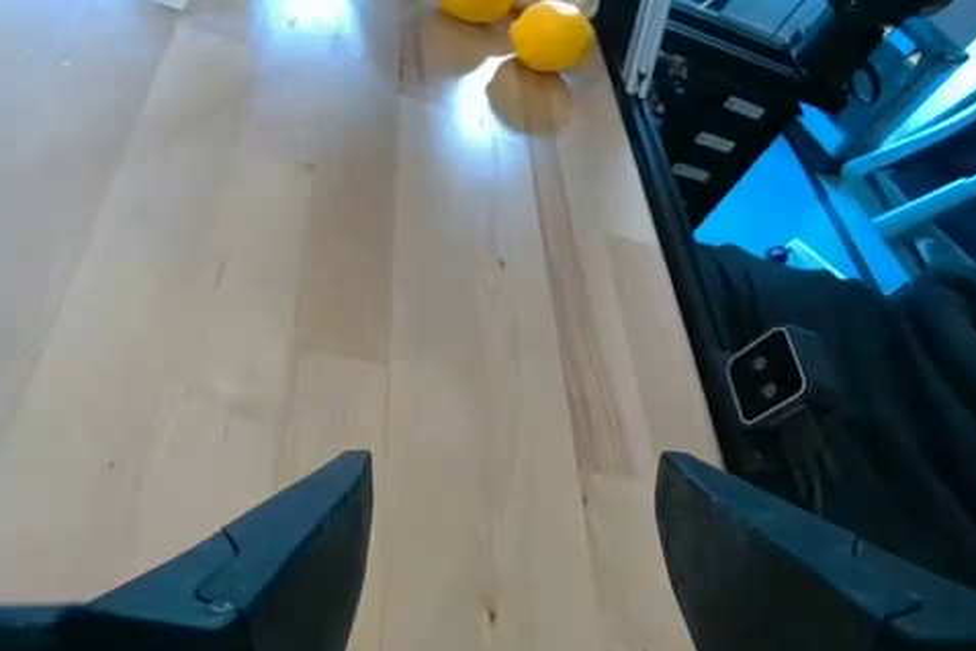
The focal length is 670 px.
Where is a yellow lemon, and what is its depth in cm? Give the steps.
Location: (557, 37)
Endpoints: (510, 35), (592, 35)
Size in pixels = 592 - 510 = 82 px
Actual size ≈ 6.3 cm
Distance = focal length · actual size / size in pixels = 670 · 6.3 / 82 = 51.5 cm
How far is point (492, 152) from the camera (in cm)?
44.0
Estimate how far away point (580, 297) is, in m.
0.390
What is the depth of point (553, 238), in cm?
41.3
